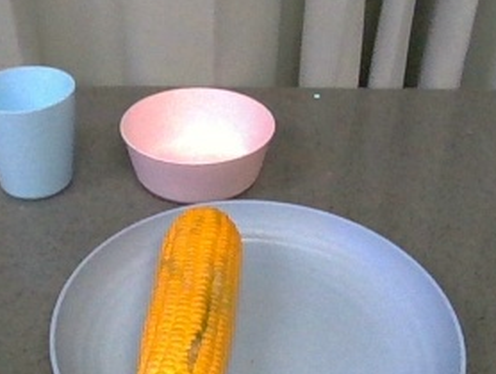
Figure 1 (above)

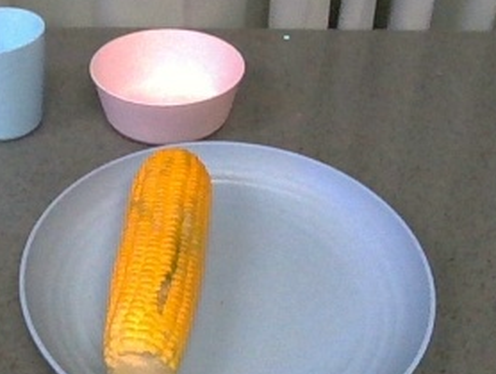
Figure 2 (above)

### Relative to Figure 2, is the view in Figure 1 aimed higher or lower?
Higher

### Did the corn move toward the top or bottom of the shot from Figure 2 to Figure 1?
Bottom

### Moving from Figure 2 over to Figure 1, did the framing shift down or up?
Up

